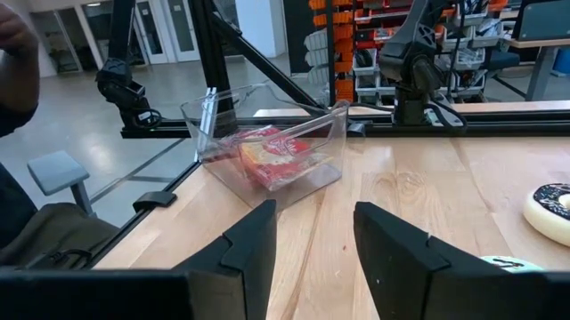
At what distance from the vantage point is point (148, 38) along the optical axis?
5219 millimetres

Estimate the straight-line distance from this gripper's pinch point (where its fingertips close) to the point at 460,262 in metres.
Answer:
0.056

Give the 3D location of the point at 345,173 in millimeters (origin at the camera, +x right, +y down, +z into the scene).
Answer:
(87, 18, 425)

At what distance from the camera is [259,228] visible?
7.9 cm

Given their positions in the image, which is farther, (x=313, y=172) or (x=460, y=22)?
(x=460, y=22)

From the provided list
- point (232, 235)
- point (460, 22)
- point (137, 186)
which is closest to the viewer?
point (232, 235)

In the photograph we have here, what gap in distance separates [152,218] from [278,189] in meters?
0.173

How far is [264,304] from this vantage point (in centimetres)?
8.3

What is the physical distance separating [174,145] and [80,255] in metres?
2.447

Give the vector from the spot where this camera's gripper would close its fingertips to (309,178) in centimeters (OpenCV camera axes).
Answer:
(2.1, 0.4, 28.1)

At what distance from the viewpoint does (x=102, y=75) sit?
583 mm

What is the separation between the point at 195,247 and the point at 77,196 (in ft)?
2.071

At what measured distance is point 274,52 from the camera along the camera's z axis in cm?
491.9

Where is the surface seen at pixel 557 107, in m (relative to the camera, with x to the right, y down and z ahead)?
(0.501, -0.100, 0.522)

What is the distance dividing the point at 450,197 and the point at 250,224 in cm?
33.8

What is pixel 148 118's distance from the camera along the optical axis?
0.670 m

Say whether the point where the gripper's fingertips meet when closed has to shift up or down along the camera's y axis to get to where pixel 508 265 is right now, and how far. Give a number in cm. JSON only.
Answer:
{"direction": "down", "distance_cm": 6.2}

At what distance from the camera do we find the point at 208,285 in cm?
4.1

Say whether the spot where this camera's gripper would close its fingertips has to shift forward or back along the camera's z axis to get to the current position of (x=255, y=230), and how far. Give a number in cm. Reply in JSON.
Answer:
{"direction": "back", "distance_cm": 3.2}

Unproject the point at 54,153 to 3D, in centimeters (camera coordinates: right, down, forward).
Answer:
(-59.0, -2.0, 72.0)

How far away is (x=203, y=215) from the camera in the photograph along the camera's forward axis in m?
0.373

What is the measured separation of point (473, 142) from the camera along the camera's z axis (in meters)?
0.464

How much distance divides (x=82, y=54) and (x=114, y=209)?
4552 mm

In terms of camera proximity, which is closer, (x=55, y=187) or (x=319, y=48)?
(x=55, y=187)

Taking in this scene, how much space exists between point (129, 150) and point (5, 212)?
8.081ft

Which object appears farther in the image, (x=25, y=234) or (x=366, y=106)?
(x=366, y=106)

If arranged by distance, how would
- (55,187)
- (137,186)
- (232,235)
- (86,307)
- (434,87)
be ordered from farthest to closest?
(137,186)
(55,187)
(434,87)
(232,235)
(86,307)
